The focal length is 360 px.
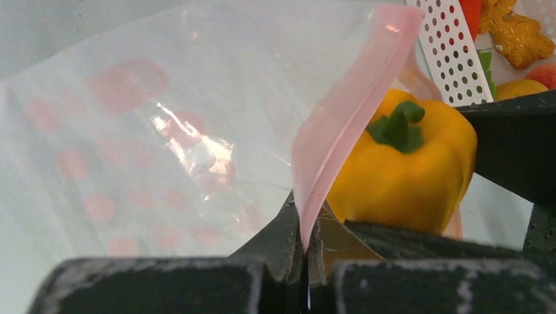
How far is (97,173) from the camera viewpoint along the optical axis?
34.5 centimetres

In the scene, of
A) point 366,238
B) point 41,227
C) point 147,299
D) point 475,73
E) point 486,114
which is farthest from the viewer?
point 475,73

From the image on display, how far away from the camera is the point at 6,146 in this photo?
32.9 centimetres

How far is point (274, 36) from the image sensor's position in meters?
0.391

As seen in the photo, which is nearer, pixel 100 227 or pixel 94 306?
pixel 94 306

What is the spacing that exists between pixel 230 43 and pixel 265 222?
18.9cm

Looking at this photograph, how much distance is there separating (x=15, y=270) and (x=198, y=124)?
0.640ft

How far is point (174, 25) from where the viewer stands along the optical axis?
36.9cm

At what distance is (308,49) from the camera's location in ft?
1.309

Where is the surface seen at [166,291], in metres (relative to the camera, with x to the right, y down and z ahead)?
(-0.010, 0.012, 0.034)

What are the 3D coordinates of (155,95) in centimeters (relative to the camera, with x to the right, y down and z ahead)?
(-11.8, -6.0, 36.2)

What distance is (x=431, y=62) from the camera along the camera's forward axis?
423 mm

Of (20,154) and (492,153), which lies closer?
(492,153)

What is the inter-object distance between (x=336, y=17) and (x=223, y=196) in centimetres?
23.7

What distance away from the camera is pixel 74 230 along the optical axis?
335 millimetres

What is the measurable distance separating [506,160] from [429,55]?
295 mm

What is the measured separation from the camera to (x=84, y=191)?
34.0 cm
